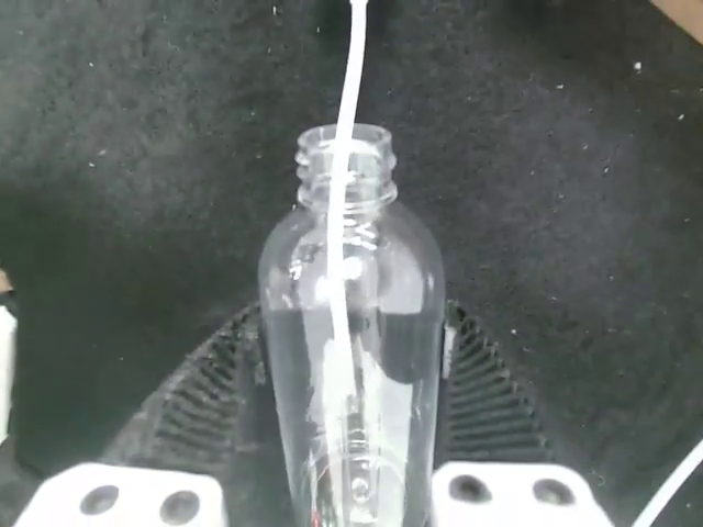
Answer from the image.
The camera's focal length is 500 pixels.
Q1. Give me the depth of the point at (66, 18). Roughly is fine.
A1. 15 cm

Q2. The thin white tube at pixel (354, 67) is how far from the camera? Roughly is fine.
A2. 15 cm

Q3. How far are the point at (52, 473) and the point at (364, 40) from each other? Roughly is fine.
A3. 19 cm

